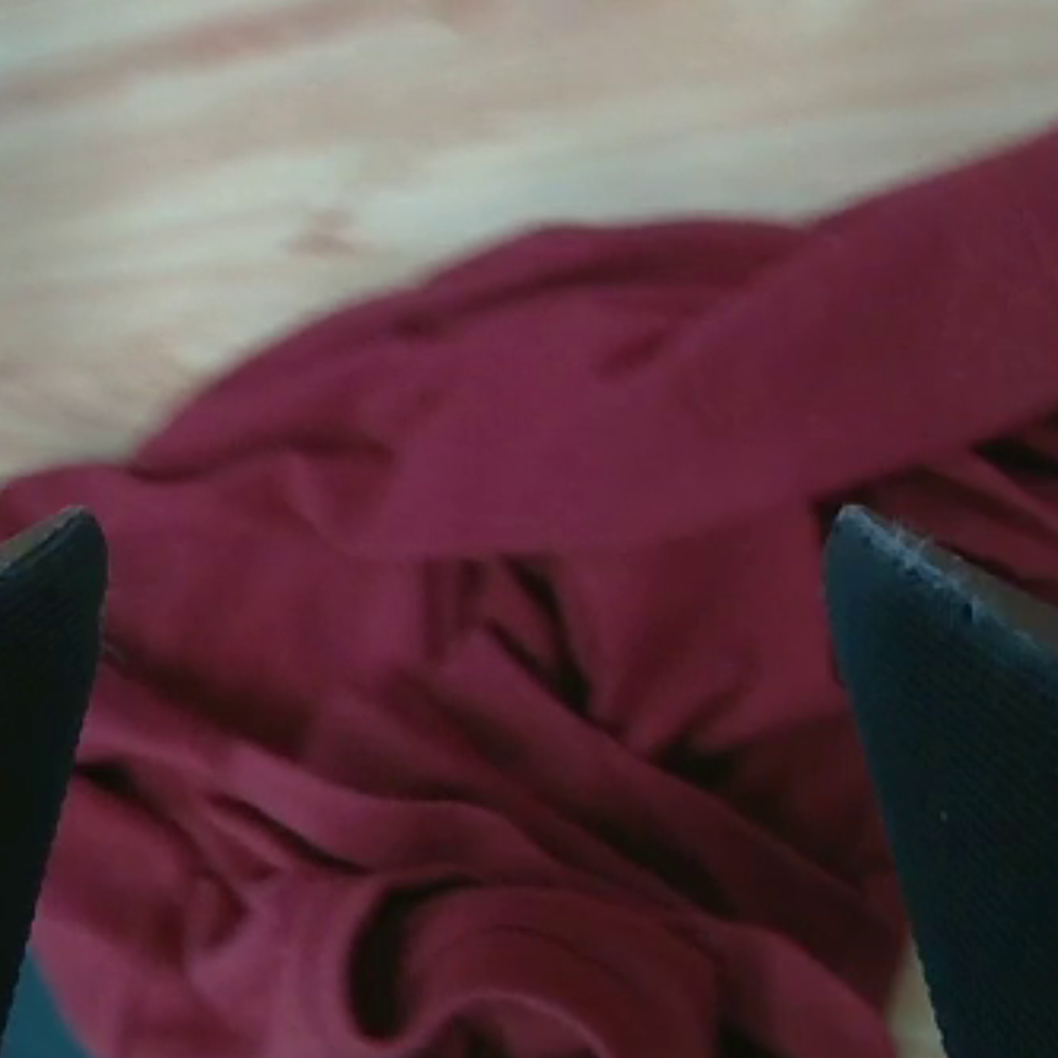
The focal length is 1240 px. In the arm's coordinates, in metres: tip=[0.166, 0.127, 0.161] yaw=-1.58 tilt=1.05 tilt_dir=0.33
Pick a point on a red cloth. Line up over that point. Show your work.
Red cloth: pixel (471, 830)
Where the gripper would land: (753, 532)
Error right in the picture ≈ -0.056 m
Error up in the picture ≈ -0.062 m
Picture right, in the arm's axes = (cos(yaw), sin(yaw)) = (cos(-1.58), sin(-1.58)) = (-0.009, -1.000)
Picture up, in the arm's axes = (-sin(yaw), cos(yaw)) = (1.000, -0.009)
Move = error right * picture right + error up * picture up = -0.056 * (-0.009, -1.000) + (-0.062) * (1.000, -0.009) = (-0.061, 0.057) m
Target = tip + move = (0.166, 0.127) + (-0.061, 0.057) = (0.105, 0.184) m
Distance to move = sqrt((-0.061)^2 + 0.057^2) = 0.083 m
Lined up before moving (within 0.02 m)? 0.083 >= 0.02, so no
